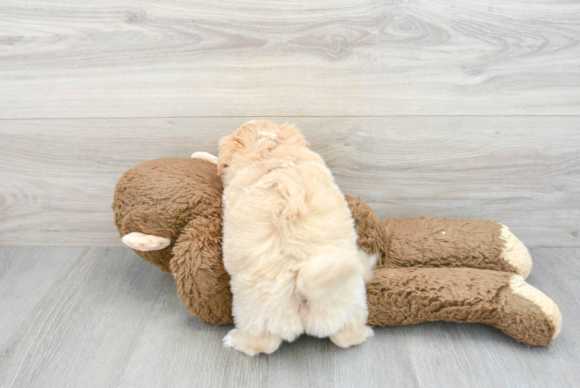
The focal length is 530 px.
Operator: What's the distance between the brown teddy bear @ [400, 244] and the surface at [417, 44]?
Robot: 28.0 centimeters
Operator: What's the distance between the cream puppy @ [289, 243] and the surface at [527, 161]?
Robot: 42.6 centimeters
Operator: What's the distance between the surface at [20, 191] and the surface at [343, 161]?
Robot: 52.0 centimeters
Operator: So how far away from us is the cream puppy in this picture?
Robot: 59.8 centimeters
